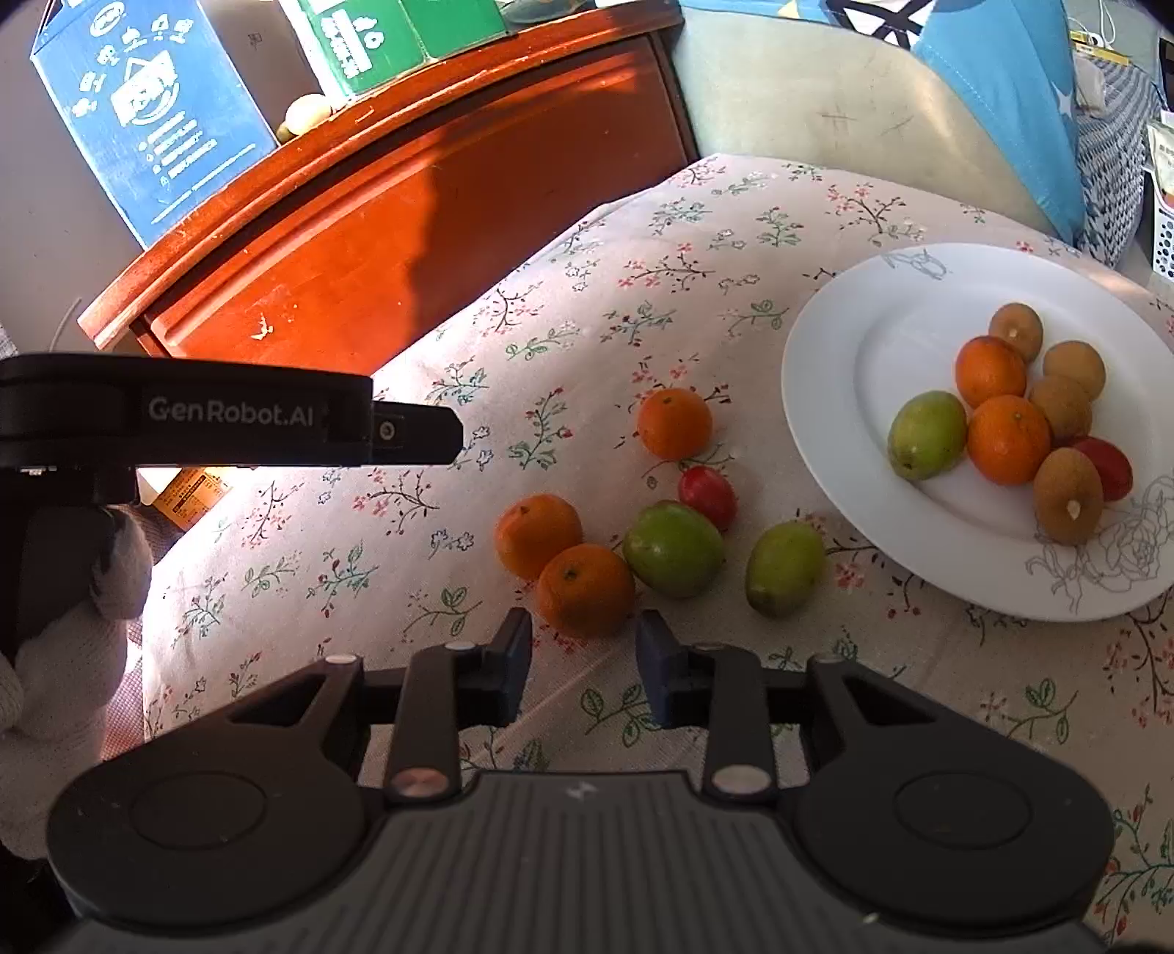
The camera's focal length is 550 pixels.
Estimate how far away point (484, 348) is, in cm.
33.0
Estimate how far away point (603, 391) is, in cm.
26.5
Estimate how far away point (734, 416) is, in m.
0.225
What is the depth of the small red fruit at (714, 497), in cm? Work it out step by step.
Actual span: about 2.5 cm
Edges: (681, 473), (736, 514)
Apparent span = sqrt((736 - 681)^2 + (514 - 473)^2) = 69 px
Depth = focal length * actual span / apparent span = 550 * 2.5 / 69 = 19.9 cm
